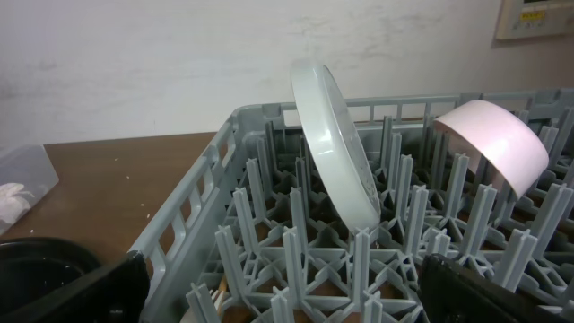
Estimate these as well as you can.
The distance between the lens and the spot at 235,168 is 41.3 cm.
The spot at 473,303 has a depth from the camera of 7.0 cm.
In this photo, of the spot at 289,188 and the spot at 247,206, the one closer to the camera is the spot at 247,206.
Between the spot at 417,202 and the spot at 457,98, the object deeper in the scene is the spot at 457,98.
